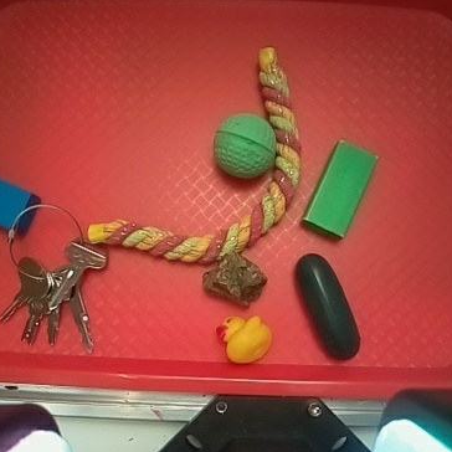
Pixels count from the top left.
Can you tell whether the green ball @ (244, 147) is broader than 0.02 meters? yep
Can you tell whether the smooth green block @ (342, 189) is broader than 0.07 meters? nope
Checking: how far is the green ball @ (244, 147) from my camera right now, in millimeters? About 255 millimeters.
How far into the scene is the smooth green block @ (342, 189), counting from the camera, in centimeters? Roughly 27.3 centimeters.
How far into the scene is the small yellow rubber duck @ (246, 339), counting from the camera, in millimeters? 264 millimeters, roughly.
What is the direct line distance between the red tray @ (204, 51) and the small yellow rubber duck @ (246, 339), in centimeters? Roughly 20.9 centimeters in a straight line.
